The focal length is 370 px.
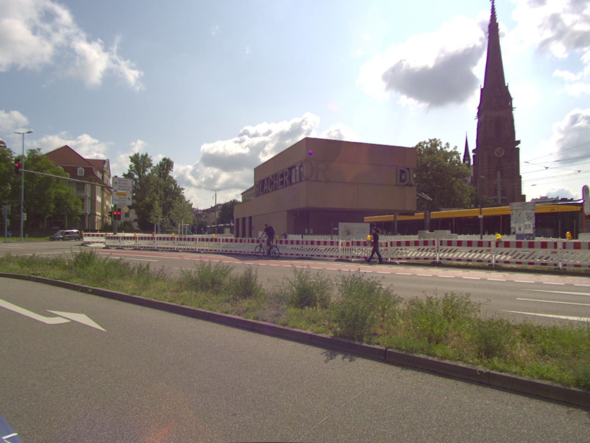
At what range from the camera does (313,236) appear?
26.4 meters

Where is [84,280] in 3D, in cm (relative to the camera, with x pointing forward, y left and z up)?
(969, 573, -156)

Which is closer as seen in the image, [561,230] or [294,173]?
[561,230]

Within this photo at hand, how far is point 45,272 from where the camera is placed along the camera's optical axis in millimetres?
10769

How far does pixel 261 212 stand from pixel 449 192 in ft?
177

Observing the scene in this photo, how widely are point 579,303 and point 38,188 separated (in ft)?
293

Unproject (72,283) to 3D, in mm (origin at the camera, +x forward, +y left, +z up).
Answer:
(9065, 5686, -1541)

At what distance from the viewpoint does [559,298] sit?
8413mm

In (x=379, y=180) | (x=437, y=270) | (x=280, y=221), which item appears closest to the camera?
(x=437, y=270)

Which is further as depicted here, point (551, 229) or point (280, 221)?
point (280, 221)

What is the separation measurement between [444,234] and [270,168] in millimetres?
14830

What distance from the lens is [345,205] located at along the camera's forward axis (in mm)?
25989

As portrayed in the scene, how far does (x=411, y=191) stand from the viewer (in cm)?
2805

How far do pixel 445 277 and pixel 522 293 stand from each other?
3.24m

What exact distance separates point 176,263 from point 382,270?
954 cm

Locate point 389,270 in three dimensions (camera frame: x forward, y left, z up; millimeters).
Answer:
(14576, -3682, -1827)

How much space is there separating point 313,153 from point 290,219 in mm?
5537

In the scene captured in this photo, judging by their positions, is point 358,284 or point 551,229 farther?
point 551,229

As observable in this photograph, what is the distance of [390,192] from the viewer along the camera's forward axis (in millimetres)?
27390

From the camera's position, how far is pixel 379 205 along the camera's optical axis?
27.0 metres

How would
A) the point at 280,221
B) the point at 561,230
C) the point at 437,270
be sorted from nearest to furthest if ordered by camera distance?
the point at 437,270 < the point at 561,230 < the point at 280,221

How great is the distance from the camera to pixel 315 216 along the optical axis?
2891 cm

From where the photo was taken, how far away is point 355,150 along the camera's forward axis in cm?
2638
